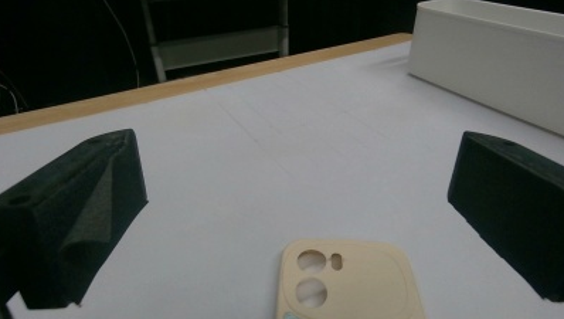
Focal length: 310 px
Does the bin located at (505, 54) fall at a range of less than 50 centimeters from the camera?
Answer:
yes
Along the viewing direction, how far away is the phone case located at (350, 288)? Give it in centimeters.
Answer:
About 18.6 centimeters.
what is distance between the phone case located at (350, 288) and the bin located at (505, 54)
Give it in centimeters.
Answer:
Estimated: 32.1 centimeters.
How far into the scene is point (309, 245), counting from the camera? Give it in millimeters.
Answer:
Roughly 206 millimeters from the viewpoint.
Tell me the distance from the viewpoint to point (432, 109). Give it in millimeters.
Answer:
I'd say 380 millimeters.
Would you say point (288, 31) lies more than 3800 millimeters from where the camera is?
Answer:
no
